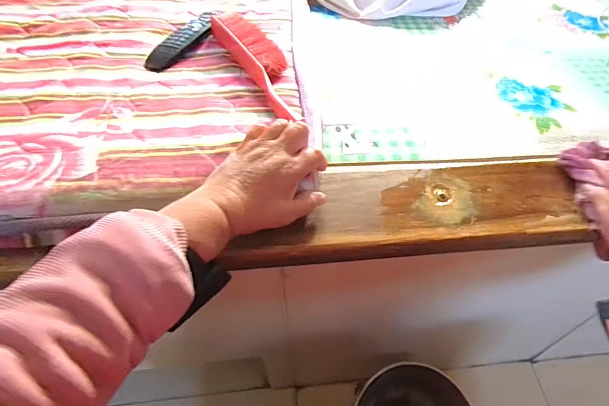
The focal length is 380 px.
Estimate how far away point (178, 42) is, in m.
0.625
